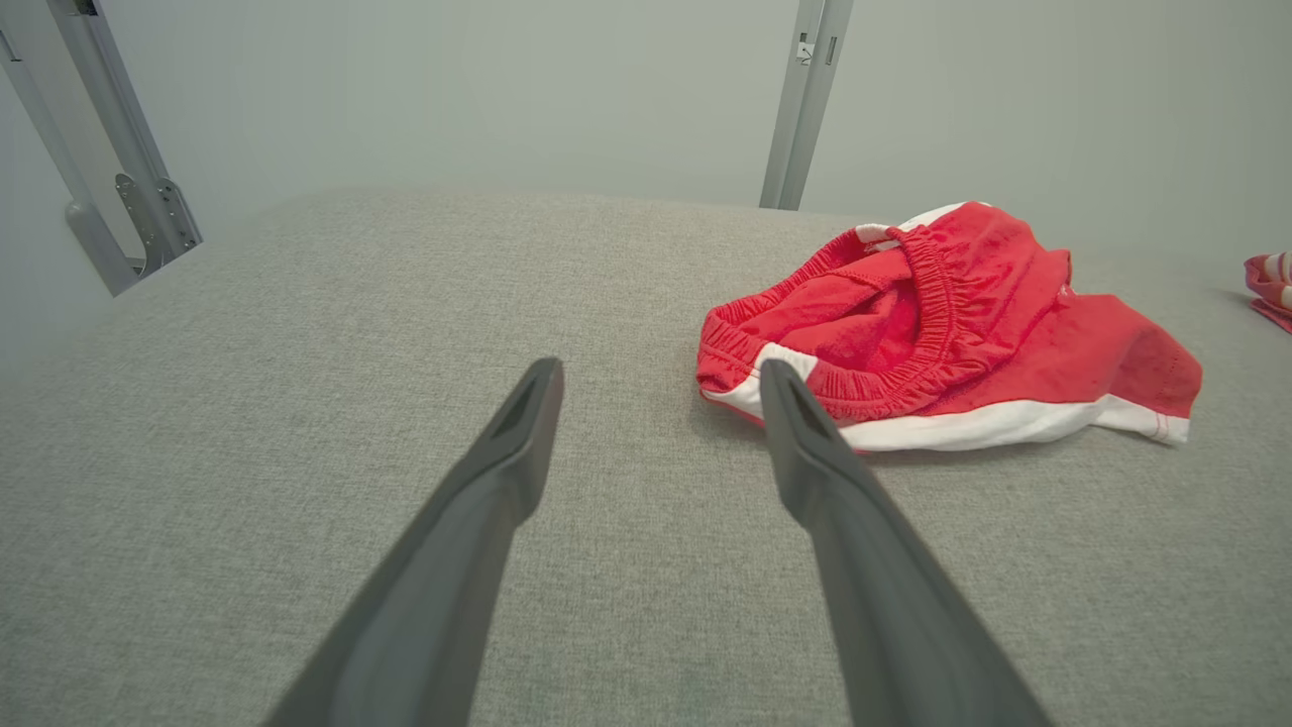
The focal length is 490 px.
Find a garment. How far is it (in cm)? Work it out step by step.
Position in the image: (940, 336)
Edges: (701, 334), (1149, 320)
Size in pixels = √((1149 - 701)² + (334 - 320)²) = 448 px
True size ≈ 22.7 cm
Depth = focal length · true size / size in pixels = 490 · 22.7 / 448 = 24.8 cm
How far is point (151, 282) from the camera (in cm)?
32.7
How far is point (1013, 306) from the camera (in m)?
0.263
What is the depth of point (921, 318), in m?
0.277
